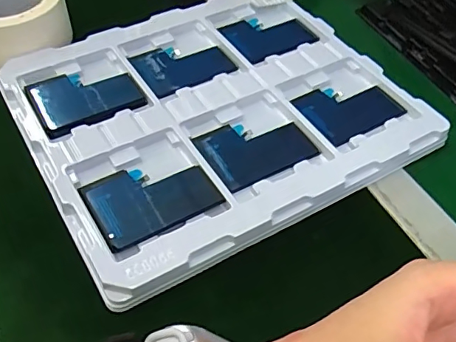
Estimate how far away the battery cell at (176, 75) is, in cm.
50.4
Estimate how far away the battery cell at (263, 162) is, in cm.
43.5
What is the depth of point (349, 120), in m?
0.466
